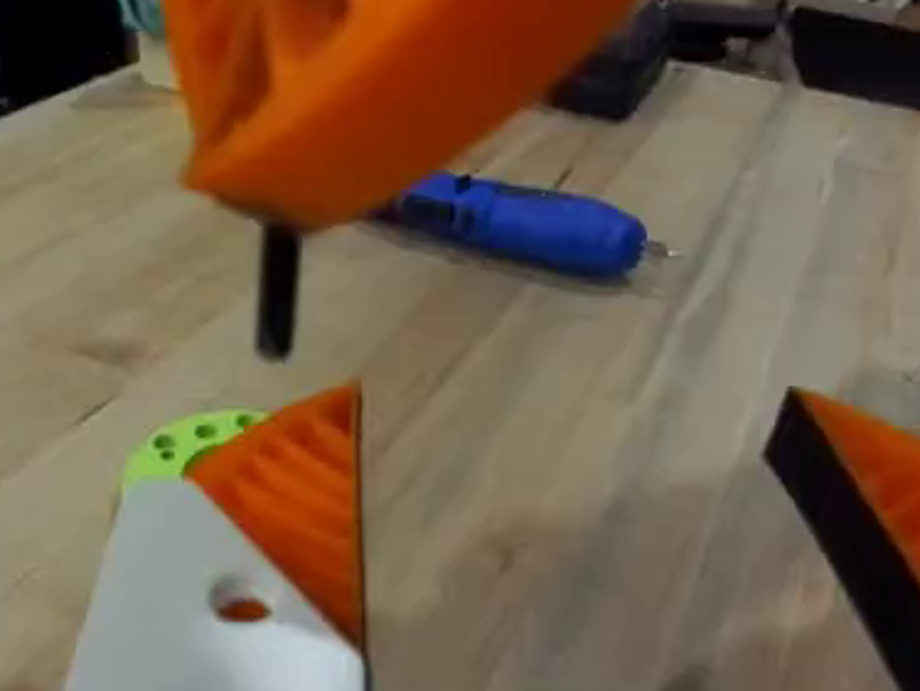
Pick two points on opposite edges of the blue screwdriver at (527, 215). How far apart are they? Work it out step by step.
Real size: about 4.5 cm
Opposite edges: (516, 262), (534, 191)
Size in the image = sqrt((534 - 516)^2 + (262 - 191)^2) = 73 px
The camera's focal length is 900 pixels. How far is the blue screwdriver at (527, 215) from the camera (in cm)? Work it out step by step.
Distance from the camera = focal length * real size / size in the image = 900 * 4.5 / 73 = 55.5 cm
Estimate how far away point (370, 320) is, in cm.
51.7
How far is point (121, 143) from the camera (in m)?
0.70
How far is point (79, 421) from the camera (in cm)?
43.8
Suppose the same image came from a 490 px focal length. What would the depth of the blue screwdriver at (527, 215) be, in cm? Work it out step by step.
Distance from the camera = focal length * real size / size in the image = 490 * 4.5 / 73 = 30.2 cm
